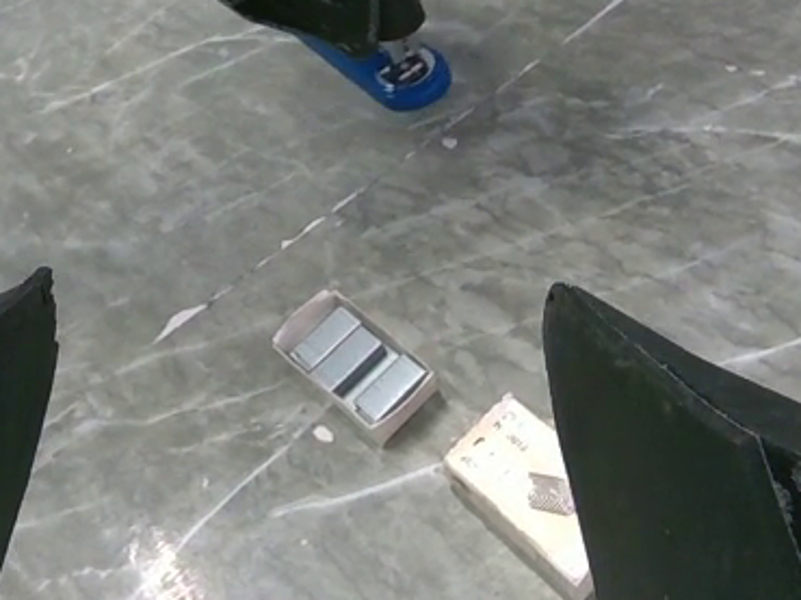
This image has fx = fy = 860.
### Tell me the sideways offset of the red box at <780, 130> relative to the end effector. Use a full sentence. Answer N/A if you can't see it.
N/A

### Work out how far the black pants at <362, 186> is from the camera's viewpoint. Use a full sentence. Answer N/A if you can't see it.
N/A

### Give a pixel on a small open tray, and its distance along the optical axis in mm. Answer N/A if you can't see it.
<356, 364>, 304 mm

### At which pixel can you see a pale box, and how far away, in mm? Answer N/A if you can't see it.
<527, 494>, 252 mm

